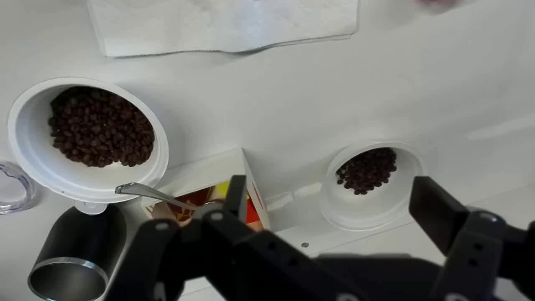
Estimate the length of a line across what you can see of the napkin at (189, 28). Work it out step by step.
Actual size ≈ 28.3 cm
Endpoints: (94, 28), (356, 28)
Size in pixels = 356 - 94 = 262 px
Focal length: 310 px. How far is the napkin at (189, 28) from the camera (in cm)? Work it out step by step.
Distance from the camera = focal length * actual size / size in pixels = 310 * 28.3 / 262 = 33.5 cm
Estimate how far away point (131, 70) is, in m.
0.343
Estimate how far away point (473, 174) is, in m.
0.519
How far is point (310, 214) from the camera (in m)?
0.513
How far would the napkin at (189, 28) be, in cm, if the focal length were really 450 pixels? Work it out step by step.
Distance from the camera = focal length * actual size / size in pixels = 450 * 28.3 / 262 = 48.6 cm
